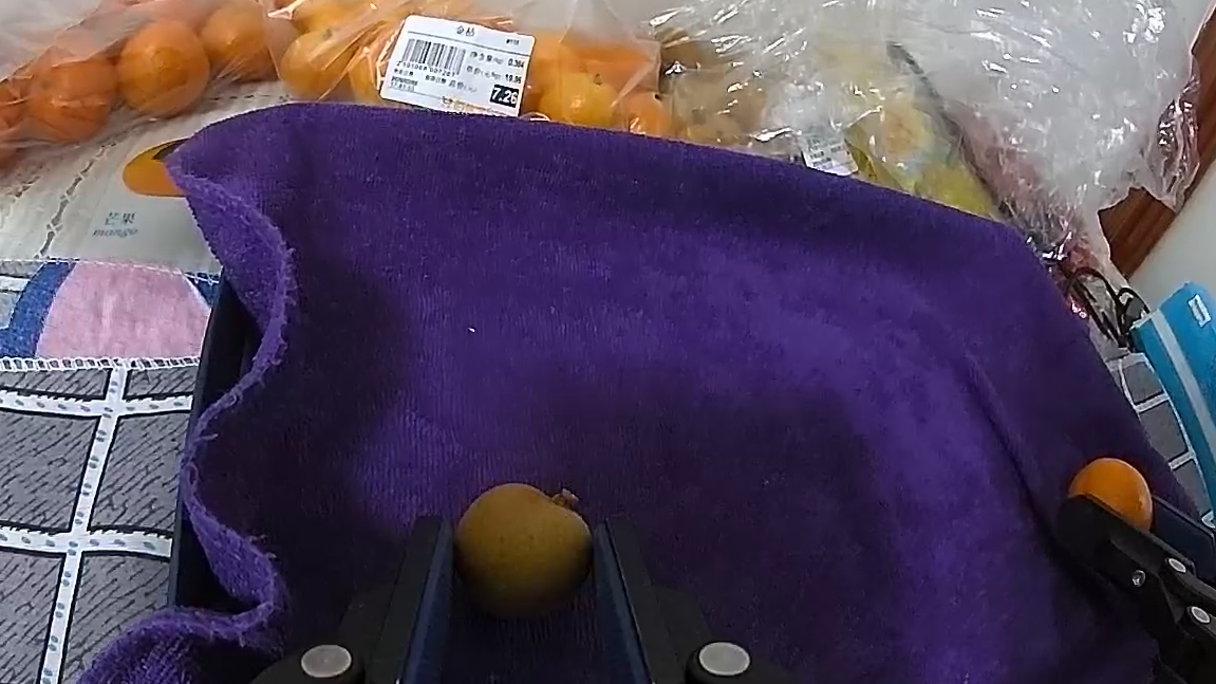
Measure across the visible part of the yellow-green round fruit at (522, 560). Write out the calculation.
Physical span: about 2.6 cm
Endpoints: (522, 484), (522, 616)
Span in the image = 616 - 484 = 132 px
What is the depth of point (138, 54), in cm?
20.2
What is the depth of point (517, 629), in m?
0.129
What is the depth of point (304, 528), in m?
0.125
